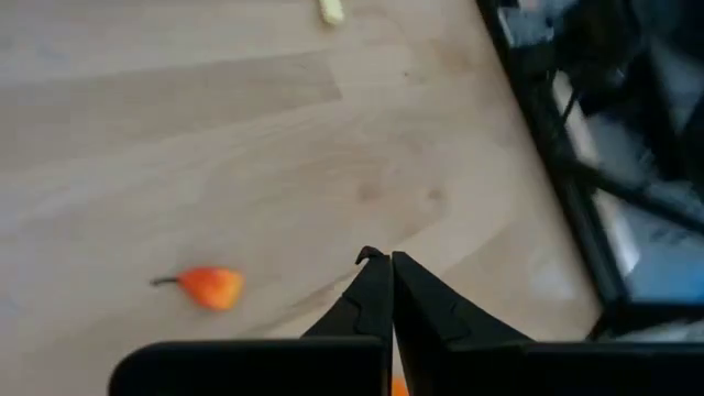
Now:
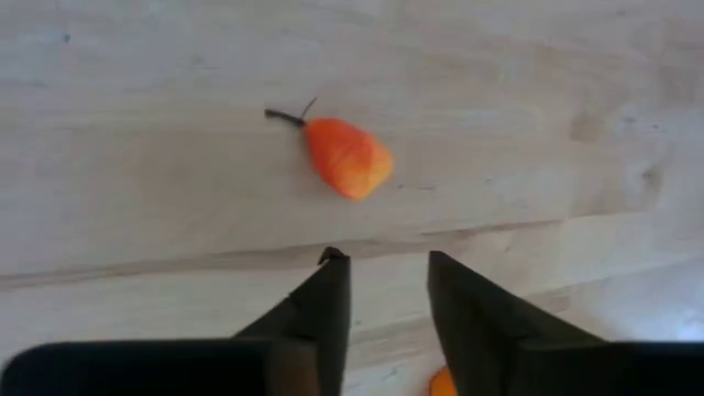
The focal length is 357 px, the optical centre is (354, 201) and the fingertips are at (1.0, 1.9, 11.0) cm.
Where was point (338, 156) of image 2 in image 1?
[203, 289]
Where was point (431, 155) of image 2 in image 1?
[270, 257]
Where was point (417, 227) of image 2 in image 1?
[286, 303]
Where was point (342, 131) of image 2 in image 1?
[199, 274]
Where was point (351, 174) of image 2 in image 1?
[213, 295]
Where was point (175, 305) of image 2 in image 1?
out of view
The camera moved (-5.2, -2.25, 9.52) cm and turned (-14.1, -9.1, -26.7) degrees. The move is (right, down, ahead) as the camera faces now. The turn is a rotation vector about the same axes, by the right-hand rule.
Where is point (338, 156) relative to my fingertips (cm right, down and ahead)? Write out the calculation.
Same point in image 1: (203, 289)
Lens distortion: small
Without the rotation = (203, 289) rotated by (14.1, 9.1, 26.7) degrees = (263, 141)
Disparity in x = 263 - 338 = -75 px
Pixels from centre = 263 - 354 = -91 px
Depth = (focal length * move right - pixels from centre * move ahead) / disparity = (357 * (-5.2) - (-91) * 9.52) / (-75) = (-1856.4 - (-866.32)) / (-75) = -990.08 / (-75) = 13.2 cm
Right of the camera = (x - centre x) * depth / focal length = (338 - 354) * 13.2 / 357 = -0.6 cm
Down from the camera = (y - centre y) * depth / focal length = (156 - 201) * 13.2 / 357 = -1.7 cm
From the fingertips = (right, down, depth) - fingertips = (-0.6, -1.7, 13.2) - (1.0, 1.9, 11.0) = (-1.6, -3.6, 2.2) cm
Would the fingertips close on that exact spot? no
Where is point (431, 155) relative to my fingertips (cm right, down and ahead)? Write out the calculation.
Same point in image 1: (270, 257)
Lens distortion: small
Without the rotation = (270, 257) rotated by (14.1, 9.1, 26.7) degrees = (331, 141)
Disparity in x = 331 - 431 = -100 px
Pixels from centre = 331 - 354 = -23 px
Depth = (focal length * move right - pixels from centre * move ahead) / disparity = (357 * (-5.2) - (-23) * 9.52) / (-100) = (-1856.4 - (-218.96)) / (-100) = -1637.44 / (-100) = 16.4 cm
Right of the camera = (x - centre x) * depth / focal length = (431 - 354) * 16.4 / 357 = 3.5 cm
Down from the camera = (y - centre y) * depth / focal length = (155 - 201) * 16.4 / 357 = -2.1 cm
From the fingertips = (right, down, depth) - fingertips = (3.5, -2.1, 16.4) - (1.0, 1.9, 11.0) = (2.5, -4.0, 5.4) cm
Would the fingertips close on that exact spot? no
